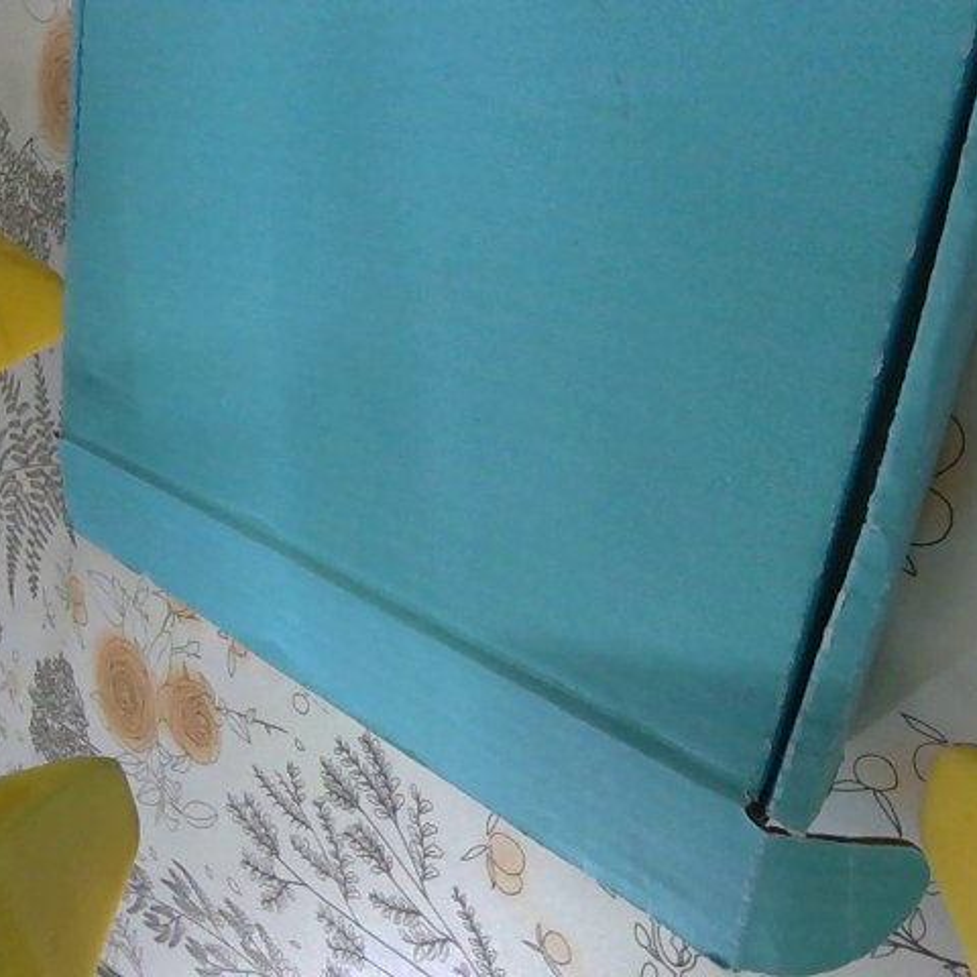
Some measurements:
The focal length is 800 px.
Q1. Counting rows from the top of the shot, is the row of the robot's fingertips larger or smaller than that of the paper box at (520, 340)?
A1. larger

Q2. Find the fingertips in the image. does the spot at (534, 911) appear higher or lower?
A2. lower

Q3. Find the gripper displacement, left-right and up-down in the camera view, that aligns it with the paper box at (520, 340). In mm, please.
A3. 1 millimetre to the left, 42 millimetres up

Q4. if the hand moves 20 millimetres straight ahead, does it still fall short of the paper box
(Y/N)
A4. Y

